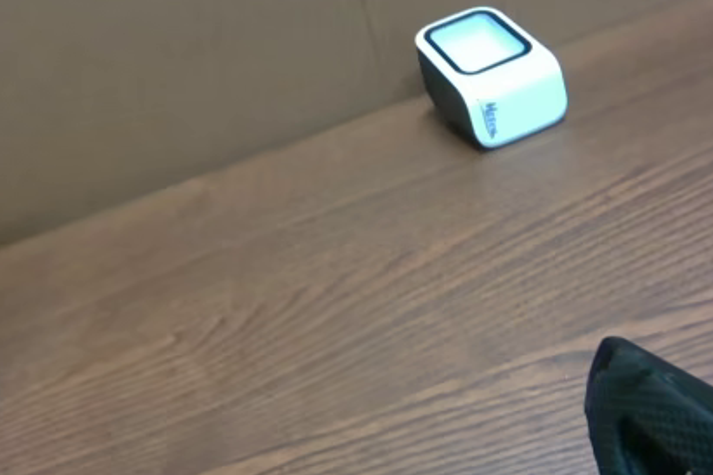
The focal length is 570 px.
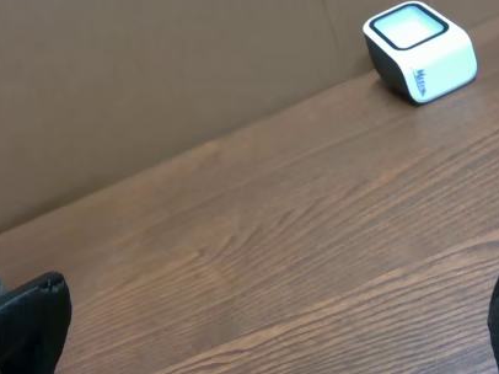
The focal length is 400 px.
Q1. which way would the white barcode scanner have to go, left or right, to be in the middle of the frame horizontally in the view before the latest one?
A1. Left

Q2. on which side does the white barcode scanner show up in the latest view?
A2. Right

